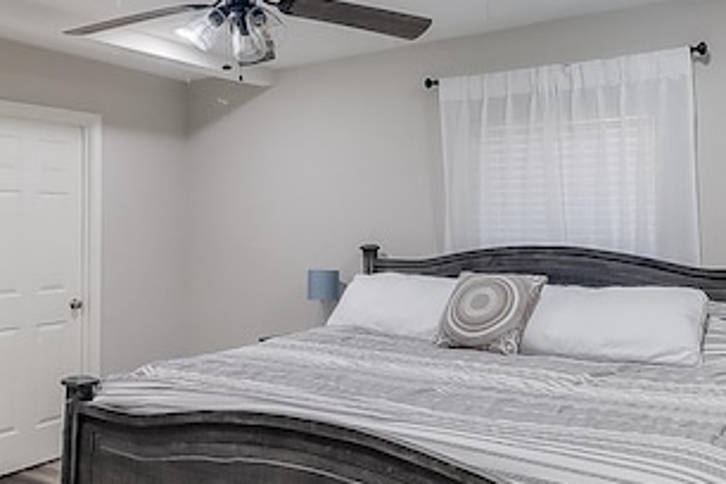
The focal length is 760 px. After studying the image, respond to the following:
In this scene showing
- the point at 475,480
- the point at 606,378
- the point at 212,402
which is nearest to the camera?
the point at 475,480

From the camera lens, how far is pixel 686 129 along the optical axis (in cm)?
363

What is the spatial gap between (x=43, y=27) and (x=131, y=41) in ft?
1.82

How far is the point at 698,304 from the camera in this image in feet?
10.4

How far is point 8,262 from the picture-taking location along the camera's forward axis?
395 centimetres

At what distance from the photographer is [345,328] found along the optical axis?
3.73 meters

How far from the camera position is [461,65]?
4224mm

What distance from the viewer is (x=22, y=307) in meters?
4.04

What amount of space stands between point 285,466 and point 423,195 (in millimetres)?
2569

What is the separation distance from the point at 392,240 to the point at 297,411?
2441 mm

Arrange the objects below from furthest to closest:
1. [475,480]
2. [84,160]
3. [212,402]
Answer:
1. [84,160]
2. [212,402]
3. [475,480]

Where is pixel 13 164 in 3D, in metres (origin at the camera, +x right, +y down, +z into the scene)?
(-1.93, -0.42, 3.96)

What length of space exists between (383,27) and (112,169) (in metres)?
2.59

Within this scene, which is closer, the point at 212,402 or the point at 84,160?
the point at 212,402

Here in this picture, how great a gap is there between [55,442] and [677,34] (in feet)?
12.9

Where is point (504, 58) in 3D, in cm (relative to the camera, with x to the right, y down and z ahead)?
(73, -97, 411)

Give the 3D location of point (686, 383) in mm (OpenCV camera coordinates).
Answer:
(1048, 464, 2615)

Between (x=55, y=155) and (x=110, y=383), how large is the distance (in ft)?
7.28

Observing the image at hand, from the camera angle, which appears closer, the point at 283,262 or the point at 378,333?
the point at 378,333

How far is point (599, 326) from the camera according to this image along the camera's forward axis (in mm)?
3176

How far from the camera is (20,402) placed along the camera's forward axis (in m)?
4.05

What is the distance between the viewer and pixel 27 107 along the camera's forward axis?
3.96 meters

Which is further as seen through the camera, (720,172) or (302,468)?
(720,172)
